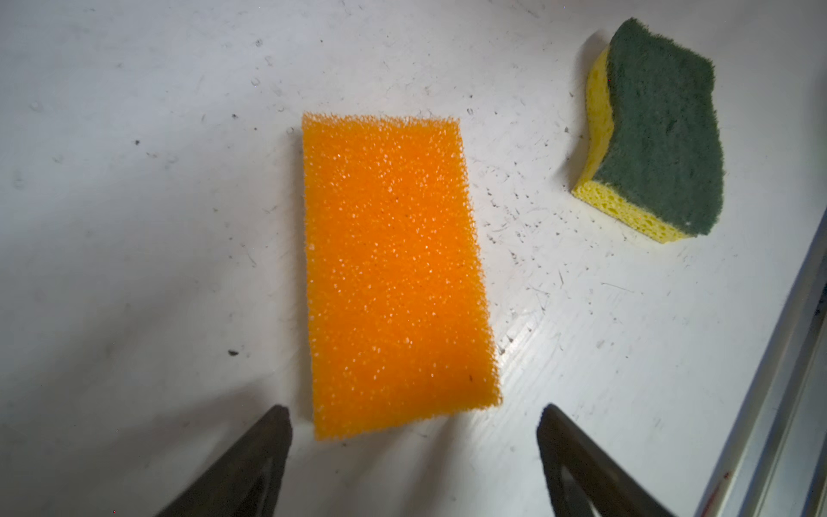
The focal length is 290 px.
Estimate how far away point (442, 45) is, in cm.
16.7
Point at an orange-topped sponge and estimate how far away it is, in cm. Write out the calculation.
Location: (393, 268)
Endpoints: (389, 117), (408, 423)
Size in the image = √((408 - 389)² + (423 - 117)²) = 307 px
Actual size ≈ 11.7 cm
Distance = focal length · actual size / size in the image = 290 · 11.7 / 307 = 11.1 cm
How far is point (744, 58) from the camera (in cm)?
22.2
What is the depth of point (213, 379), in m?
0.110
